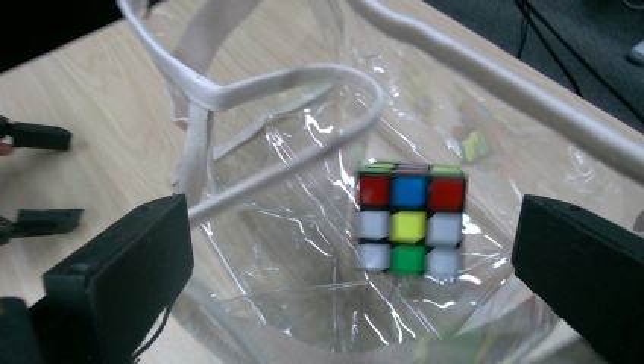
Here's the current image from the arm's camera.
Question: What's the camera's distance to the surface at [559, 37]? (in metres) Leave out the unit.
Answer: 1.230

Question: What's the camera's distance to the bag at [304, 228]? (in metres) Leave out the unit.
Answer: 0.265

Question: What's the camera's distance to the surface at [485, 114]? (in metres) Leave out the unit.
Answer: 0.318

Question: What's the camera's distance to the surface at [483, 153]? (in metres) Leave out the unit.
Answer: 0.297

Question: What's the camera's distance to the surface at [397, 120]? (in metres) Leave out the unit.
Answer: 0.315

